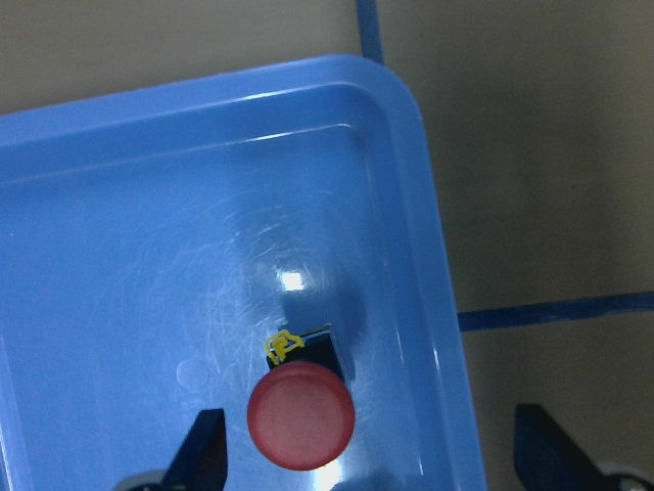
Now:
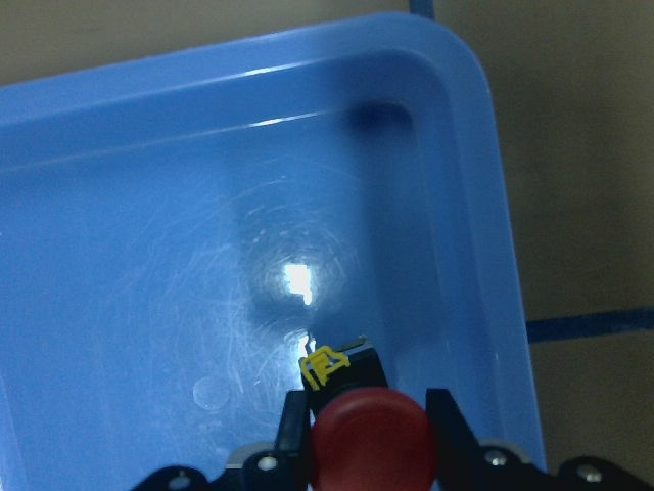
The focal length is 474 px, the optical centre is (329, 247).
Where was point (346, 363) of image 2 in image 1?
[301, 344]
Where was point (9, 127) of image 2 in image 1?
[21, 143]
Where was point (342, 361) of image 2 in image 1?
[298, 342]
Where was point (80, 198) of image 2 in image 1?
[79, 205]
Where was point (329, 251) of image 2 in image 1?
[295, 250]
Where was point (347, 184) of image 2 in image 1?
[310, 194]
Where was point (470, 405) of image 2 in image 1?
[414, 382]
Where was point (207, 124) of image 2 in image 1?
[191, 142]
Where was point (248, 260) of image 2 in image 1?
[225, 258]
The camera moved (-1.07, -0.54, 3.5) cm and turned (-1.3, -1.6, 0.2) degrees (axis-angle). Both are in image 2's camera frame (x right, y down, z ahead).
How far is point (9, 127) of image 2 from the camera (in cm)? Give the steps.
In image 1: (21, 143)
Lens distortion: small
Without the rotation = (21, 143) rotated by (1.3, 1.6, -0.2) degrees = (38, 135)
Disparity in x = 38 − 9 = 29 px
Pixels from centre = 38 − 329 = -291 px
Depth = (focal length × move right − pixels from centre × move ahead) / disparity = (474 × (-1.07) − (-291) × 3.5) / 29 = (-507.18 − (-1018.5)) / 29 = 511.32 / 29 = 17.6 cm
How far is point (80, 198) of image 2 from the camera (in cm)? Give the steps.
In image 1: (79, 205)
Lens distortion: small
Without the rotation = (79, 205) rotated by (1.3, 1.6, -0.2) degrees = (95, 196)
Disparity in x = 95 − 80 = 15 px
Pixels from centre = 95 − 329 = -234 px
Depth = (focal length × move right − pixels from centre × move ahead) / disparity = (474 × (-1.07) − (-234) × 3.5) / 15 = (-507.18 − (-819)) / 15 = 311.82 / 15 = 20.8 cm
